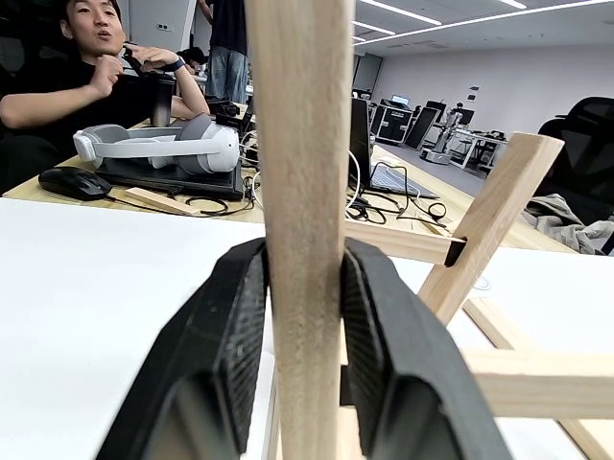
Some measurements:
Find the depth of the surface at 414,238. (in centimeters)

22.2 cm

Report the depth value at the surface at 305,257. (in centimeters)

8.2 cm

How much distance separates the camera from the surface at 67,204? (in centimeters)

41.7 cm

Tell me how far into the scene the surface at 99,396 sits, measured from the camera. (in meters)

0.208 m

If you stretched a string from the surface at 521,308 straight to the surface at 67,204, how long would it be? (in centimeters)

68.2 cm

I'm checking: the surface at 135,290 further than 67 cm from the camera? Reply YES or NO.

NO

